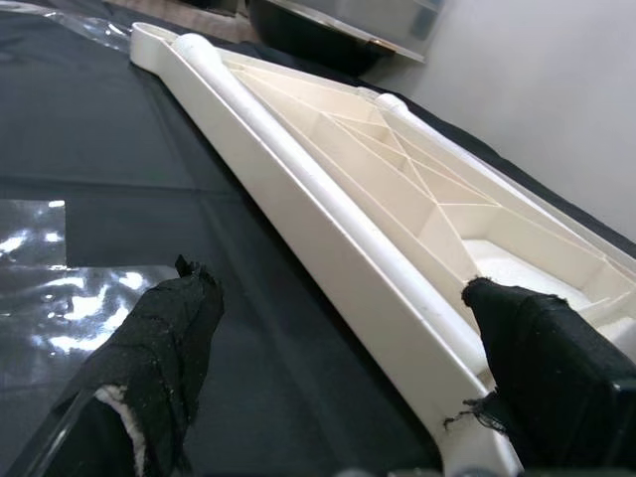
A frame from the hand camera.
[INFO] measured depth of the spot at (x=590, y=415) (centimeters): 6
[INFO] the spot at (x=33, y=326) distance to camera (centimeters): 13
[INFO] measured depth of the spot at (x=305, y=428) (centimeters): 14
